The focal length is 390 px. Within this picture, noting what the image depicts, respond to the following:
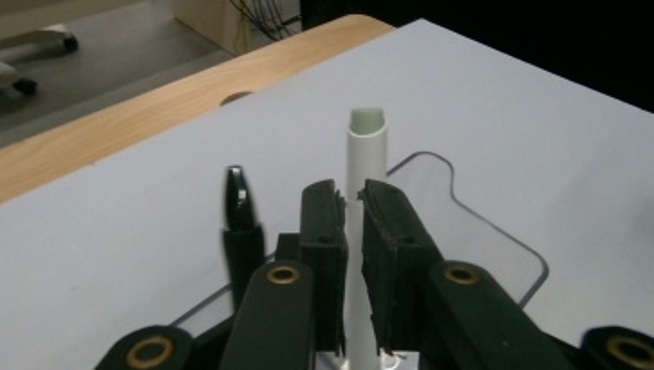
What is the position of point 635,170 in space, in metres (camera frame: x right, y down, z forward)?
(0.234, -0.011, 0.308)

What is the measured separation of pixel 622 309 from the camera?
225mm

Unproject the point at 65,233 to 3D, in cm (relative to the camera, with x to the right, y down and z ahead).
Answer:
(-16.6, 3.1, 23.8)

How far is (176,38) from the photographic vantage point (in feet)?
5.574

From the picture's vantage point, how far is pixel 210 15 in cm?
160.4

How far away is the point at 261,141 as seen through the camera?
30.9cm

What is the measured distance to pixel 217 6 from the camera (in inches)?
60.37

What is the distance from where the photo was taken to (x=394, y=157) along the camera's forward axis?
0.306m

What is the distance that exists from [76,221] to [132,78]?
1417 millimetres

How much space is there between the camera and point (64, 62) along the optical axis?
1.521m

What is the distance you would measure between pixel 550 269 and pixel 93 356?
0.856 feet

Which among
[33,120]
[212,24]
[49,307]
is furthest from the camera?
[212,24]

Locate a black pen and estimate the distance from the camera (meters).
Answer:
(242, 228), 0.098 meters

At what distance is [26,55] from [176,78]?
2.230 ft

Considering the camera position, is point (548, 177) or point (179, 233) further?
point (548, 177)

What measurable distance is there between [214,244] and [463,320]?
0.657 ft

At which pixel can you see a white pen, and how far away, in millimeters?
(367, 157), 98 millimeters

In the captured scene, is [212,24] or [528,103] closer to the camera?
[528,103]

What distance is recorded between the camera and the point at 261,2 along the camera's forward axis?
155.6cm
